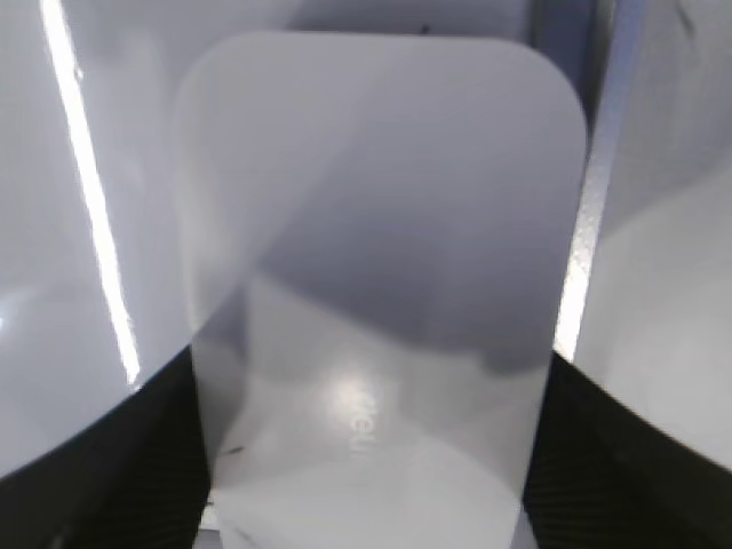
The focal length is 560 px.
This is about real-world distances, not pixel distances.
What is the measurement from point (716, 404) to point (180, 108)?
0.146 m

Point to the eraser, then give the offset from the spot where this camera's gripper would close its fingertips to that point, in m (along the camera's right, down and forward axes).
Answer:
(378, 230), offset (0.003, -0.029, -0.035)

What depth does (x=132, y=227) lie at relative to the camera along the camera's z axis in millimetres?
124

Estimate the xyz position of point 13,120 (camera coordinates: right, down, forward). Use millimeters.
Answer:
(-72, -27, 115)

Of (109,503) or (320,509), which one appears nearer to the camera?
(109,503)

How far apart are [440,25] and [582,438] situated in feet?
0.241

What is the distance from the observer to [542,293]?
88mm

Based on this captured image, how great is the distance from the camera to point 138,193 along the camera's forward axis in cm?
12.1

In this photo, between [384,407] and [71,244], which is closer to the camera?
[384,407]

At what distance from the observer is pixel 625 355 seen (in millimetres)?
140

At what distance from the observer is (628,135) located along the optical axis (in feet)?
0.375

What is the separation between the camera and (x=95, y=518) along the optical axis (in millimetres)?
61

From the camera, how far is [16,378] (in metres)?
0.147

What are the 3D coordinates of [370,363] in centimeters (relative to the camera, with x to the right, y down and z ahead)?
(0.0, 1.9, 9.5)

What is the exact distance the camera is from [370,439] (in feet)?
0.334

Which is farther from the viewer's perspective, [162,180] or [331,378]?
[162,180]

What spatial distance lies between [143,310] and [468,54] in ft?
0.321

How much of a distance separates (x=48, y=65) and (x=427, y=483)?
108mm
